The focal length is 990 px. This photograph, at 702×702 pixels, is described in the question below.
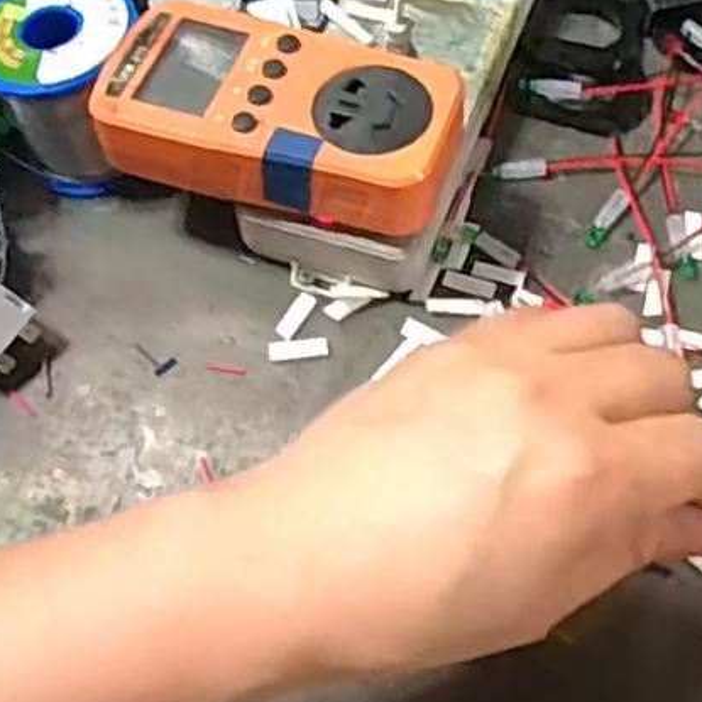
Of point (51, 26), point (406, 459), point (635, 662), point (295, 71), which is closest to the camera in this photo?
point (406, 459)

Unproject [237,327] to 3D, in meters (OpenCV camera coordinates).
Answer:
(-0.043, -0.009, 0.380)

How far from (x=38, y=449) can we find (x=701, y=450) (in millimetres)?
238

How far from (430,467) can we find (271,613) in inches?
1.78

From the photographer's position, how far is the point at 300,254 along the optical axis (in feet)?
1.247

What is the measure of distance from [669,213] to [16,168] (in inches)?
10.64

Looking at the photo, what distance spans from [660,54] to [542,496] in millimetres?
297

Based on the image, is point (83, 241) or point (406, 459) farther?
point (83, 241)

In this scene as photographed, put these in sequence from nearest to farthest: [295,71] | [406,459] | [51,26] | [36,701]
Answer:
[36,701]
[406,459]
[295,71]
[51,26]

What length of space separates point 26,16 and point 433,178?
0.575 feet

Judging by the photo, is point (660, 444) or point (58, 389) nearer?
point (660, 444)

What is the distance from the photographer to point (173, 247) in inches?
15.84

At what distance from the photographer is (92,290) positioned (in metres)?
0.398

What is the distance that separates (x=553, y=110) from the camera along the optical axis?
0.422 meters

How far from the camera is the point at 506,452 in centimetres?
20.9

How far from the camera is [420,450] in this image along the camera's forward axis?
0.218 meters

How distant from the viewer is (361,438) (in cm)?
22.6

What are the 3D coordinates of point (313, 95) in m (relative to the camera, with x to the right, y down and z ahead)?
(-0.013, -0.091, 0.348)

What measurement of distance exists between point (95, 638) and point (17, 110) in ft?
0.841

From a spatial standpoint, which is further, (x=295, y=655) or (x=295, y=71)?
(x=295, y=71)

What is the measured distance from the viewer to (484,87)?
1.307 ft

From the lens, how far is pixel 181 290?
392 mm

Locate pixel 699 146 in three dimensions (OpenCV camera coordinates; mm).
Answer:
(145, -85, 405)
